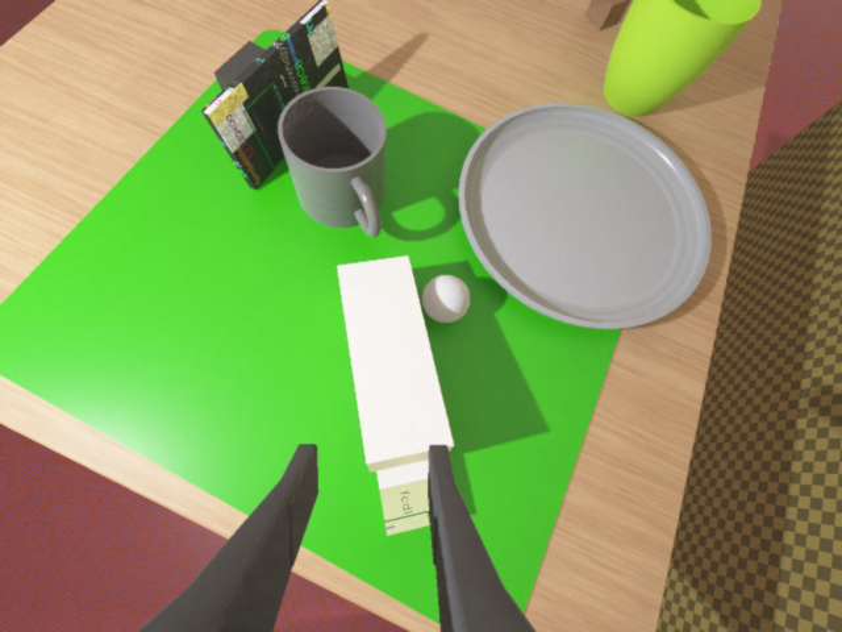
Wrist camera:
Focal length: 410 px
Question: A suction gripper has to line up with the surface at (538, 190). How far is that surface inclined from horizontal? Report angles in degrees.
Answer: 0

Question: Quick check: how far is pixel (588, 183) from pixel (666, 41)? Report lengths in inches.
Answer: 5.1

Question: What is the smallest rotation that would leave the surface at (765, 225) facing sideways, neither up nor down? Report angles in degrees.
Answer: 0

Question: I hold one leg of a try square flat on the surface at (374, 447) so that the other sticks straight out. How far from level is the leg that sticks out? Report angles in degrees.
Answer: 82

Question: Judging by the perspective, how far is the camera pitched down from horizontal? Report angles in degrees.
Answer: 70

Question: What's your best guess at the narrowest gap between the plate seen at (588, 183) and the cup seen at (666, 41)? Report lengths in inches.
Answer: 0.9

